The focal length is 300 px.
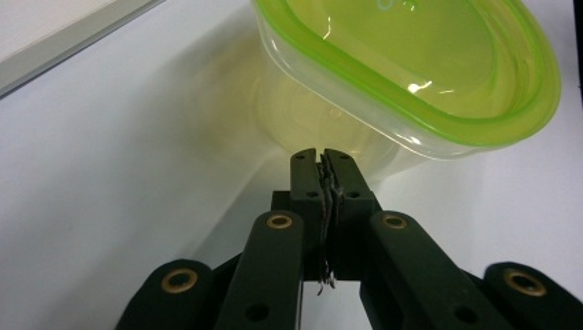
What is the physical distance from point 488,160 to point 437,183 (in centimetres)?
4.1

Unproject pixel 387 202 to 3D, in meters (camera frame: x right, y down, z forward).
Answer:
(0.040, 0.016, 0.125)

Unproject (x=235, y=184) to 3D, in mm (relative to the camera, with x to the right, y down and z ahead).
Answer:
(-21, 7, 113)

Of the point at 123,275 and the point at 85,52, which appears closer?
the point at 123,275

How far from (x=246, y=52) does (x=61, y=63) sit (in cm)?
7.6

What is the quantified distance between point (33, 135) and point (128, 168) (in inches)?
1.29

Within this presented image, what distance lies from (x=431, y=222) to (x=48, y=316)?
13.6 centimetres

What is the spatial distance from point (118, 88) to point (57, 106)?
22mm

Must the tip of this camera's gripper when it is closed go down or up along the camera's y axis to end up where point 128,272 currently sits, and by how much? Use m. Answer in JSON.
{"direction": "down", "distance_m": 0.025}

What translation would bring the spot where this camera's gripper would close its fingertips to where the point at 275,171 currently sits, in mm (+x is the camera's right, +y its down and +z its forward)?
(-16, -5, 6)

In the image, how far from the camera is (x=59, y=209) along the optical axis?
0.09 m

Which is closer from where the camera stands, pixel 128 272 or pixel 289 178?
pixel 128 272

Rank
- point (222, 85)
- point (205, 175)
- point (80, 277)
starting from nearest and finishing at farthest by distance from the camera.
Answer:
point (80, 277) → point (205, 175) → point (222, 85)

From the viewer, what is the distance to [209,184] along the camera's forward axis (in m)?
0.11

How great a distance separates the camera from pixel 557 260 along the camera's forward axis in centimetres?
13.8

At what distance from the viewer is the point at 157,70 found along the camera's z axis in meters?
0.13

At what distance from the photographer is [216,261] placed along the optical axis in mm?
98

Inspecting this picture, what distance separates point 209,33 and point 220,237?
3.94 inches

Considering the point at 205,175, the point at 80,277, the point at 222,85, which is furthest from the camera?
the point at 222,85

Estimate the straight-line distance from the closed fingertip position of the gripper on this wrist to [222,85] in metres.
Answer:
0.06

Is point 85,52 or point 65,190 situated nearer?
point 65,190

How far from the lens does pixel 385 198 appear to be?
12.7 cm

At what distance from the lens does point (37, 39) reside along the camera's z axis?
103 mm

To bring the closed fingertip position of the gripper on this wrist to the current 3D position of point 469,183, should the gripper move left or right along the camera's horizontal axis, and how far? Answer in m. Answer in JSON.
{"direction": "right", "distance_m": 0.078}

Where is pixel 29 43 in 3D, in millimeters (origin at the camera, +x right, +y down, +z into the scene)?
(-90, -42, 101)

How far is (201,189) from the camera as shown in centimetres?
10.8

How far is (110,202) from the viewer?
98mm
